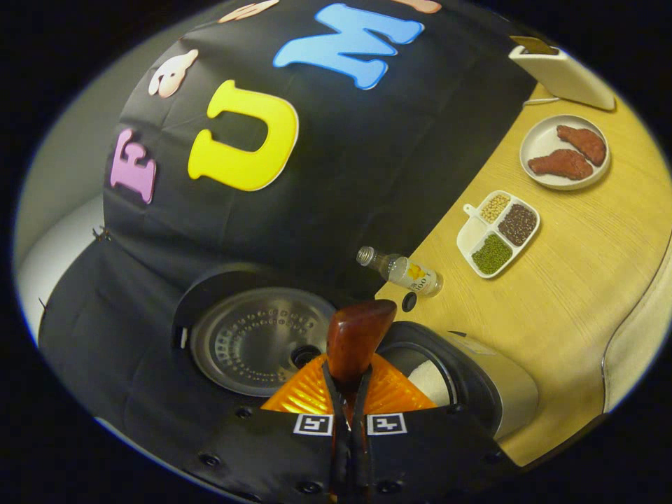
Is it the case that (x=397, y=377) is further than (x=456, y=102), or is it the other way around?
(x=456, y=102)

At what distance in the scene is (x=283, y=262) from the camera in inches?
25.50

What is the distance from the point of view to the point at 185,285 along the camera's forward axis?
0.720 metres

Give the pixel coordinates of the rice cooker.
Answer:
[486, 393]

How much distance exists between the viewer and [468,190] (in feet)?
1.589

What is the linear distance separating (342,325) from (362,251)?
34.8cm

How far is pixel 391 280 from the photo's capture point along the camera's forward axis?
434mm

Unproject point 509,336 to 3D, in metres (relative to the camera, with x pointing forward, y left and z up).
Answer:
(0.230, -0.251, -0.139)

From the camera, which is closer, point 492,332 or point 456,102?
point 492,332

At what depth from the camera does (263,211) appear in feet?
1.855

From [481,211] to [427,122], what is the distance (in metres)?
0.265

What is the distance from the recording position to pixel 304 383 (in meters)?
0.094

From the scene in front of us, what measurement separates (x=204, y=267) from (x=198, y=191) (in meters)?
0.297

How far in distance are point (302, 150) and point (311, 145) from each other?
0.026 metres

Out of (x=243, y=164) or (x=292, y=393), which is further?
(x=243, y=164)

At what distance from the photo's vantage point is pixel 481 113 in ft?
1.194

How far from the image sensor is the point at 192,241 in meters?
0.627

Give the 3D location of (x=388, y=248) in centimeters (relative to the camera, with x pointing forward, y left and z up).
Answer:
(60.6, -14.4, 1.2)

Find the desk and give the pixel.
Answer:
(570, 281)
